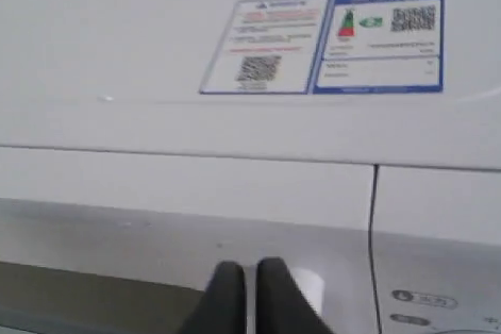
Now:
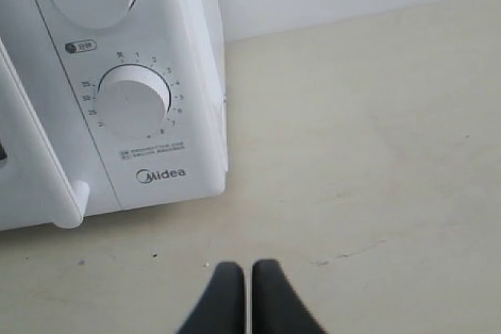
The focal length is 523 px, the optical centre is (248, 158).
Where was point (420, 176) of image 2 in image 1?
out of view
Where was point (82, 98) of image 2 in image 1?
out of view
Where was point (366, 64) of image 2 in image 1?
out of view
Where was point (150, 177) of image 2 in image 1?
out of view
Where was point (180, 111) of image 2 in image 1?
out of view
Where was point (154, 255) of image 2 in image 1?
out of view
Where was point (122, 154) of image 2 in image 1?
out of view
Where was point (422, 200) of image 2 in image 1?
out of view
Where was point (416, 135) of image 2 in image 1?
out of view
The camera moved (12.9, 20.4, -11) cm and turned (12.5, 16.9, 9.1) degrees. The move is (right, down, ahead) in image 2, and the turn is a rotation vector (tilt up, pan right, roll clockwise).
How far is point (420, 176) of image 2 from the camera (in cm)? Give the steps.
Match in image 1: out of view, so can't triangulate
Depth ≈ 40.8 cm
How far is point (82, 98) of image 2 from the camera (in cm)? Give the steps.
Match in image 1: out of view, so can't triangulate
Depth ≈ 34.2 cm
